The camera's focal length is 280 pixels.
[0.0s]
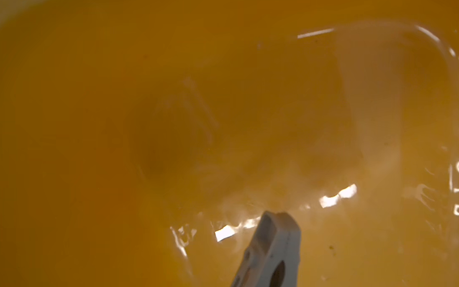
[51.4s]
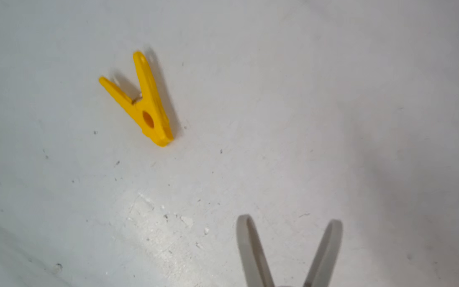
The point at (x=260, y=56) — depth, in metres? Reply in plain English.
The image puts the point at (x=260, y=56) at a depth of 0.186 m.

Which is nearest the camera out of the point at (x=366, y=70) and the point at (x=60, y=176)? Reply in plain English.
In the comparison between the point at (x=366, y=70) and the point at (x=60, y=176), the closer to the camera is the point at (x=366, y=70).

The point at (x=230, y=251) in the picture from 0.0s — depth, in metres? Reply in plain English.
The image puts the point at (x=230, y=251) in the picture from 0.0s at a depth of 0.136 m.

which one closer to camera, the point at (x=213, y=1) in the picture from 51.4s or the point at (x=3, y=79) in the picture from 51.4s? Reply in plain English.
Between the point at (x=213, y=1) in the picture from 51.4s and the point at (x=3, y=79) in the picture from 51.4s, the one that comes first in depth is the point at (x=213, y=1) in the picture from 51.4s.

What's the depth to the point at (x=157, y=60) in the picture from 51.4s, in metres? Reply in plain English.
The distance between the lens and the point at (x=157, y=60) in the picture from 51.4s is 0.203 m.

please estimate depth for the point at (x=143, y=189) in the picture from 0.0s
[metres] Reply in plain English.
The point at (x=143, y=189) in the picture from 0.0s has a depth from the camera of 0.129 m.

